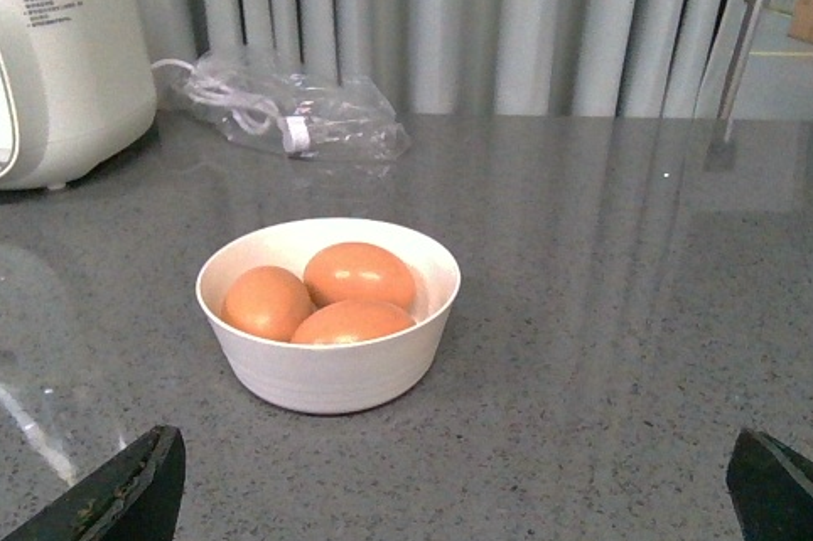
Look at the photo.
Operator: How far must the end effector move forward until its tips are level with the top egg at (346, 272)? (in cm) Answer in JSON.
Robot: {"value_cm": 21.1}
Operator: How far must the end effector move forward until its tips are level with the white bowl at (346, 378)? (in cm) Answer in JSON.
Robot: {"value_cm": 14.2}
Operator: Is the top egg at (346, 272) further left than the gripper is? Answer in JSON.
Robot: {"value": true}
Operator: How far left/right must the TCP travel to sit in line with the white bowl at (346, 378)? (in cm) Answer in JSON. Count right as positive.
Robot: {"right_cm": -2.6}
